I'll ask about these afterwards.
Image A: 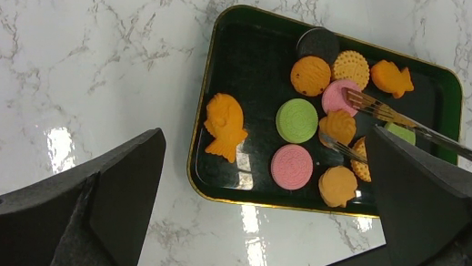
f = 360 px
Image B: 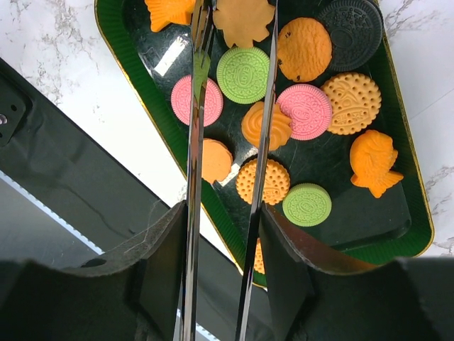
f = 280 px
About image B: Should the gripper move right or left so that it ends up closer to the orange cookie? Right
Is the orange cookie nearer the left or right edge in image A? Right
